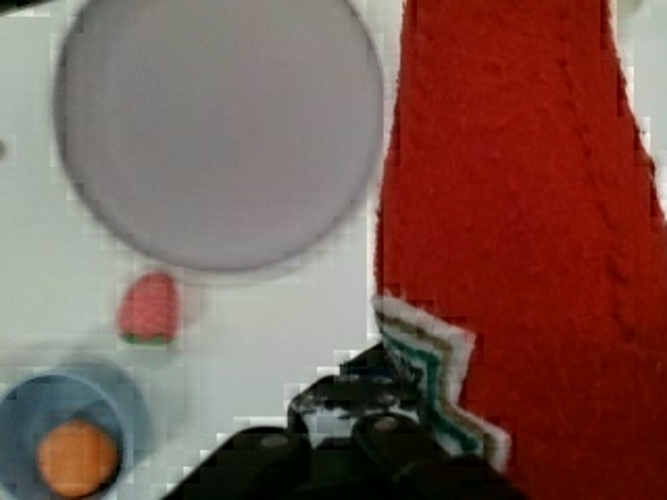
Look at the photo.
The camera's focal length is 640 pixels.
Which object, the red cloth @ (528, 240) or the bare lilac-grey plate @ (215, 134), has more distance to the camera? Answer: bare lilac-grey plate
Tell which is farther away: the spot at pixel (603, 276) or the spot at pixel (240, 371). Answer: spot at pixel (240, 371)
Which has the larger distance to the camera, the spot at pixel (422, 390) or the spot at pixel (76, 334)? Answer: spot at pixel (76, 334)
Ranking the spot at pixel (21, 65) and the spot at pixel (593, 457) by distance from the camera, which comes out farther? Answer: spot at pixel (21, 65)
What depth does the camera see the spot at pixel (303, 367) at in inches? Just the number. Answer: 19.4
